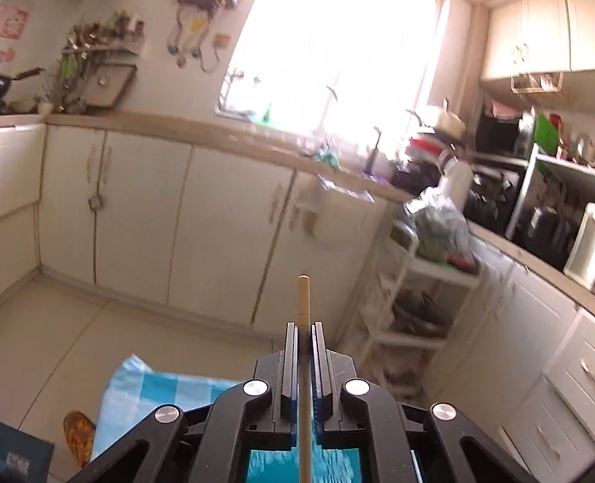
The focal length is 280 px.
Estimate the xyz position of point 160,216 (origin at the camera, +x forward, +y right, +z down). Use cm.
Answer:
(96.5, -50.6, -10.0)

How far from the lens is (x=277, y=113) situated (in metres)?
1.427

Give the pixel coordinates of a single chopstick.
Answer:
(304, 301)

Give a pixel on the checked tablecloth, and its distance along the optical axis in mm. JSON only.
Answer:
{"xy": [149, 384], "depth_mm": 358}

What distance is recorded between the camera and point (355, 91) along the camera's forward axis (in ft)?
4.654

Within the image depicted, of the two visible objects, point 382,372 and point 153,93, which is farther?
point 153,93

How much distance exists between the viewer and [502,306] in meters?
0.760

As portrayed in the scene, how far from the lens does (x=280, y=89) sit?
138.4 centimetres

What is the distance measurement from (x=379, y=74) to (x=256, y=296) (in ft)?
4.539

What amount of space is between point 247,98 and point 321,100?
402 mm

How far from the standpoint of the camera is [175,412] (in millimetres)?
64

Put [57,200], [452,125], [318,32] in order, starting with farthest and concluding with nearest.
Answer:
1. [318,32]
2. [452,125]
3. [57,200]

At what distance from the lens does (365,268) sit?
1090 millimetres

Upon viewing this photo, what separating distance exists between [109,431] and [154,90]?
155.6 cm

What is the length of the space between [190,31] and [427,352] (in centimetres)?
197.2

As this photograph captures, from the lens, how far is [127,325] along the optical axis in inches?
38.77

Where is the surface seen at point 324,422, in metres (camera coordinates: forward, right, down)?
(0.068, 0.008, 0.051)

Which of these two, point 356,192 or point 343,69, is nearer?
point 356,192

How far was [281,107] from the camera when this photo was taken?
1.417 meters
